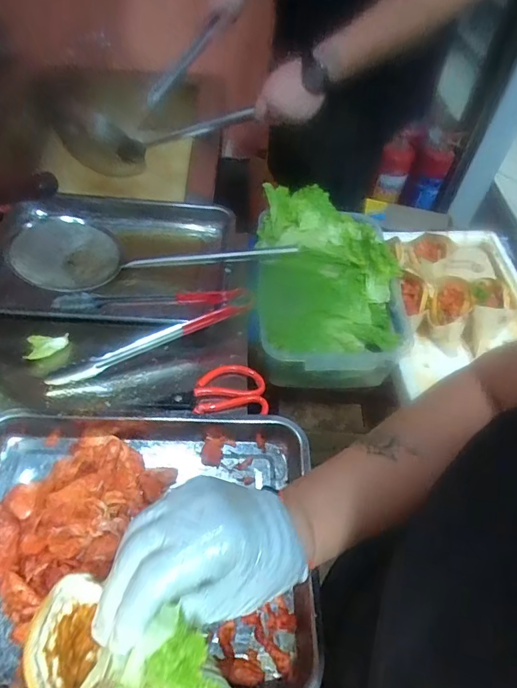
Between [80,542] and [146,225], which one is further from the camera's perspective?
[146,225]

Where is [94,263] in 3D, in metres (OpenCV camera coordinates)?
(-0.279, -0.137, 0.761)

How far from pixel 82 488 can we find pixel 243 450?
0.634 feet

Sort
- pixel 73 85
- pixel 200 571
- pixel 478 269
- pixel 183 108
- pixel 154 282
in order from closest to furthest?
1. pixel 200 571
2. pixel 154 282
3. pixel 478 269
4. pixel 73 85
5. pixel 183 108

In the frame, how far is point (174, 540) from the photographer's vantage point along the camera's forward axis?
0.261 metres

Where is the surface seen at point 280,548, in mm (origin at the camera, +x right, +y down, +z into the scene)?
(14, 128, 281)

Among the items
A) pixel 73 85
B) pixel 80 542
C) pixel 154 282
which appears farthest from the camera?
pixel 73 85

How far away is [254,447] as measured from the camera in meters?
0.576

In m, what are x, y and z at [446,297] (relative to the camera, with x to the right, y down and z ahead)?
(0.346, -0.086, 0.829)

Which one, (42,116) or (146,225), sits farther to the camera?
(42,116)

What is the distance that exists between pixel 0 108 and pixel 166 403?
3.394ft

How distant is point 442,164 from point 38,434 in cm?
185.9

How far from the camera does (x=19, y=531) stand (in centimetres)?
48.7

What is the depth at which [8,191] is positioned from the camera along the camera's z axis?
128.7cm

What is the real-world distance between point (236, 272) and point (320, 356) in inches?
7.98

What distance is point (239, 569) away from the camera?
0.266 m

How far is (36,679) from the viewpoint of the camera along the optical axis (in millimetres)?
258

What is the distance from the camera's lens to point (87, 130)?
0.894m

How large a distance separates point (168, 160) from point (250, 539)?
1047mm

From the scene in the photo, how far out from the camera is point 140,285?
0.765 metres

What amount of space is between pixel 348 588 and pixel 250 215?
1.234 m

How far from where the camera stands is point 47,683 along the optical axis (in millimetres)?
265

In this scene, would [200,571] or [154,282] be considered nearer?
[200,571]
